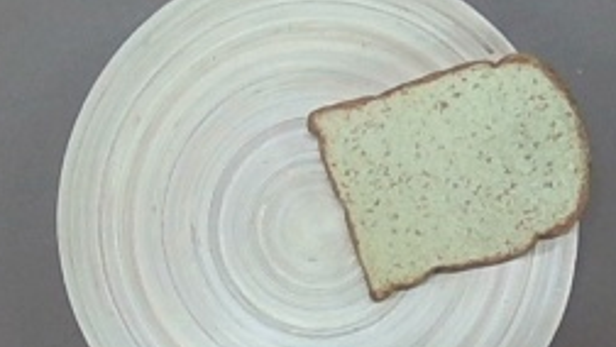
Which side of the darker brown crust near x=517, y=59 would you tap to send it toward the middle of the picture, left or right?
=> right
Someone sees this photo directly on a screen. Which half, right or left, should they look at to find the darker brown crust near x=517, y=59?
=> right
